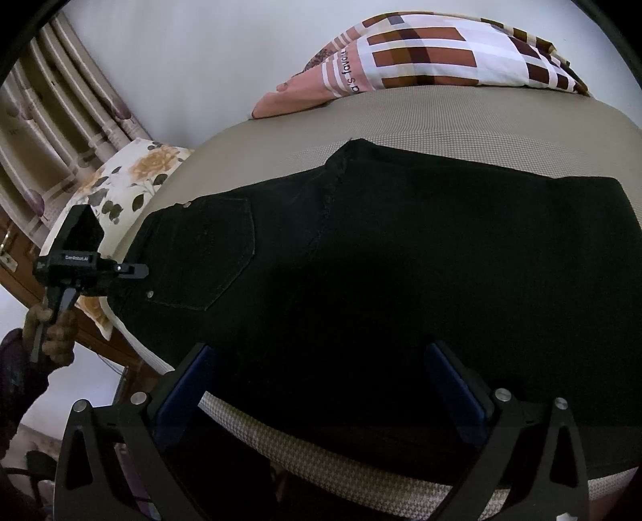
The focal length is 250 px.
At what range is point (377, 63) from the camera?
0.944 feet

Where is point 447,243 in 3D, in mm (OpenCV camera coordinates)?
(74, -17, 130)

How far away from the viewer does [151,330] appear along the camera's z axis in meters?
0.195

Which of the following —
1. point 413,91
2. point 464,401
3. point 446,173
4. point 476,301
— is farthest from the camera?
point 413,91

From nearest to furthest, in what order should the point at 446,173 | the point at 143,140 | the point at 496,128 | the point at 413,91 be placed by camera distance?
the point at 446,173, the point at 496,128, the point at 413,91, the point at 143,140

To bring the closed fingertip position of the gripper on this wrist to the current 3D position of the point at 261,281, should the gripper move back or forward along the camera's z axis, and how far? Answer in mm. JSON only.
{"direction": "forward", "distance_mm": 46}

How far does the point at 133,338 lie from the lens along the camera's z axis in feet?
0.736

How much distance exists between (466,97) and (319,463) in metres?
0.440

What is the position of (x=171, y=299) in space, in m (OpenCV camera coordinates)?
(-0.142, 0.026, 0.205)

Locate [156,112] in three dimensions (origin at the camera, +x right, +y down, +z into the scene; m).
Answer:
(-0.700, -0.684, 0.719)

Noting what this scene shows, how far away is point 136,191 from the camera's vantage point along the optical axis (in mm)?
546

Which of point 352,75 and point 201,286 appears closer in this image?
point 201,286

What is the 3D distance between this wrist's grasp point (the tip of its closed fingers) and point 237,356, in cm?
6.1

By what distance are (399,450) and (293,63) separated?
772 millimetres

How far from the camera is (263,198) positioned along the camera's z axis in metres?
0.211

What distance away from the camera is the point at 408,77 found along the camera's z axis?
0.956 feet

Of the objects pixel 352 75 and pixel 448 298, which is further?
pixel 352 75

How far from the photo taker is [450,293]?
4.60 inches

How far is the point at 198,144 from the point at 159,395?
3.542 ft

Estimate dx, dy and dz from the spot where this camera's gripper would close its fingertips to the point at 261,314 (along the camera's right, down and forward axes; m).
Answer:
(-0.040, -0.008, 0.031)

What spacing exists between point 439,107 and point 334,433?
37.0cm

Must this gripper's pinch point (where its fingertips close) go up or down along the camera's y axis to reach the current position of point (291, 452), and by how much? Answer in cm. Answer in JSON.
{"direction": "down", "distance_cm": 6.1}

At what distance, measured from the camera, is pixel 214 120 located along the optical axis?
2.389 ft

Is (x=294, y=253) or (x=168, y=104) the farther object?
(x=168, y=104)

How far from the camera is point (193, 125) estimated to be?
0.764 m

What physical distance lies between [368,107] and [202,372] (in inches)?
15.53

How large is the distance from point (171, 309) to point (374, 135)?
0.948 feet
